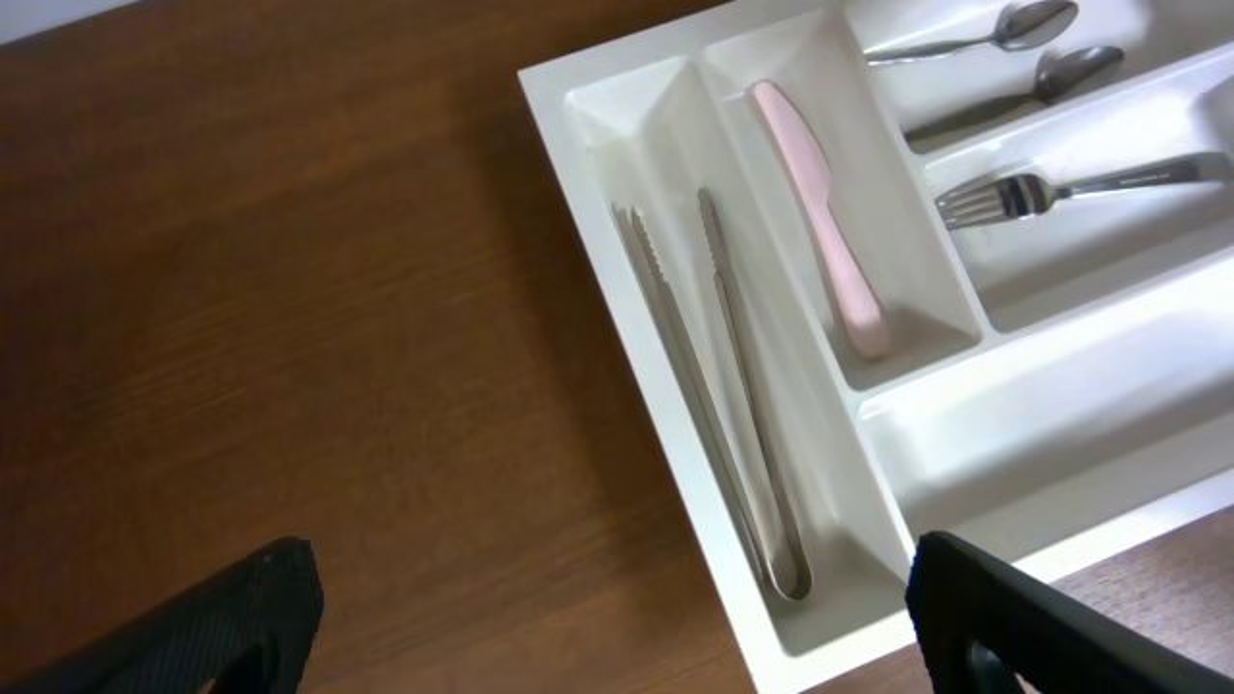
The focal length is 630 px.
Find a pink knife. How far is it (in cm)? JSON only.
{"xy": [791, 132], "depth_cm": 37.1}
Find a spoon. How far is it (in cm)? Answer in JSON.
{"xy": [1013, 37], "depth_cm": 38.6}
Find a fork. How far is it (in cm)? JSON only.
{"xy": [1017, 195], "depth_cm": 36.2}
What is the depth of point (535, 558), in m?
0.339
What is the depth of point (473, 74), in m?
0.378
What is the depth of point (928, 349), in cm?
33.2
